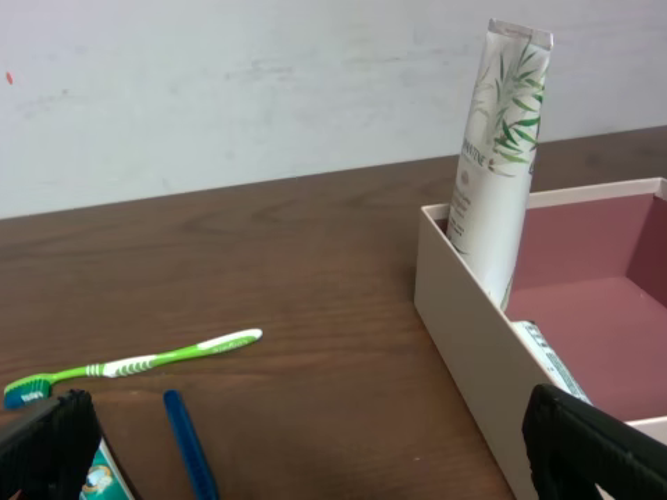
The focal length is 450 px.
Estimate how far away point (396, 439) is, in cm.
27.2
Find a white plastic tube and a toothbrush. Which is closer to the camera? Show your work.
White plastic tube: pixel (492, 186), depth ≈ 25.7 cm
Toothbrush: pixel (28, 389), depth ≈ 31.4 cm
Compare the depths: 25.7 < 31.4
Closer: white plastic tube
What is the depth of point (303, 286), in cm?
41.1
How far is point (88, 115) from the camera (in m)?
0.54
